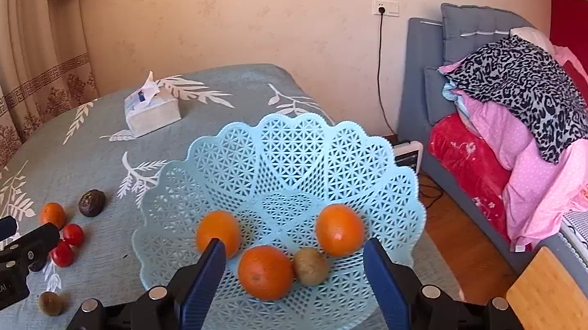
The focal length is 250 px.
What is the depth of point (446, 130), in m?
1.162
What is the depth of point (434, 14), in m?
1.155
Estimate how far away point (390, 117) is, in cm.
154.1
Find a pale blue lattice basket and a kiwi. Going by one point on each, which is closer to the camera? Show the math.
Pale blue lattice basket: at (283, 131), depth ~ 26.3 cm
Kiwi: at (310, 266), depth ~ 16.4 cm
Depths: 16.4 < 26.3
Answer: kiwi
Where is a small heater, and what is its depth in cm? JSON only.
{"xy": [408, 152], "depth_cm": 127.4}
